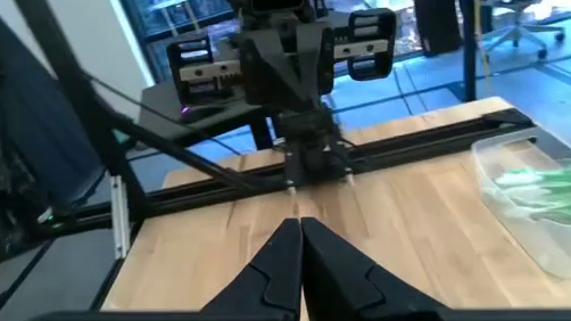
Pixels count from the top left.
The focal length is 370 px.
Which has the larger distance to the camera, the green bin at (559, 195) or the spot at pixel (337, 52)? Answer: green bin at (559, 195)
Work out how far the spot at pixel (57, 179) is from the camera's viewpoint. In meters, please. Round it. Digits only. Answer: 2.75
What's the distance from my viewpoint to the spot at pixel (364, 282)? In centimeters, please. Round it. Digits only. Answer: 7
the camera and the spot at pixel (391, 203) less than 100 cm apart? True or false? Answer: True.
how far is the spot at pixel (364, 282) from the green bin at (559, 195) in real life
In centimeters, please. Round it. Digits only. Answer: 50
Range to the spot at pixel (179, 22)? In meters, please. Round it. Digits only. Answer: 3.52
